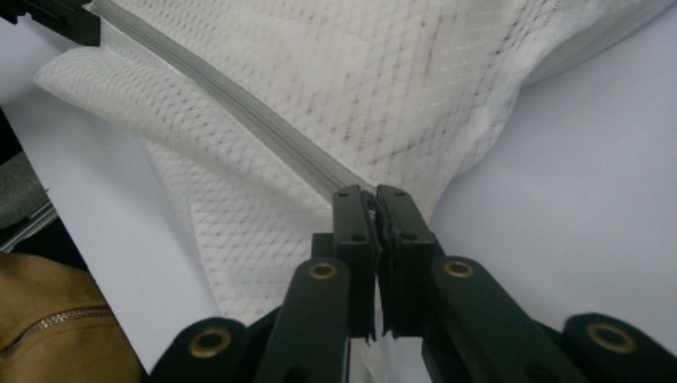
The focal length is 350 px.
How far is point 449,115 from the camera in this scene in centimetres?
16.1

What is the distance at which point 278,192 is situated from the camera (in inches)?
6.41

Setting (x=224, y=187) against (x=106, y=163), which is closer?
(x=224, y=187)

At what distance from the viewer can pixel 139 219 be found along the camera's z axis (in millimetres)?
223

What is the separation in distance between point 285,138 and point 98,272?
0.485ft

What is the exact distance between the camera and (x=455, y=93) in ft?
0.528

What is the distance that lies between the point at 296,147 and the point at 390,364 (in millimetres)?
102

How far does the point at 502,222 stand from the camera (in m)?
0.170

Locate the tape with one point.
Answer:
(352, 182)

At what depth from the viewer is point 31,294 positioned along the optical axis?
0.245 meters

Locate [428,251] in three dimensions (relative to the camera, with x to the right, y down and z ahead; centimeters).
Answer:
(2.0, 1.3, 7.5)

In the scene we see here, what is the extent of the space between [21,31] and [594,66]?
57.1 cm

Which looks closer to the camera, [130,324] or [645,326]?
[645,326]

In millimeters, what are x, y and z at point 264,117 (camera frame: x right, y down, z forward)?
(-37, -37, 173)

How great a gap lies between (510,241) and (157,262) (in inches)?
7.60

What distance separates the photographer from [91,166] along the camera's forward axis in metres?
0.261

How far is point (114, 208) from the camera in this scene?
0.766 ft

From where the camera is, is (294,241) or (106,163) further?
(106,163)
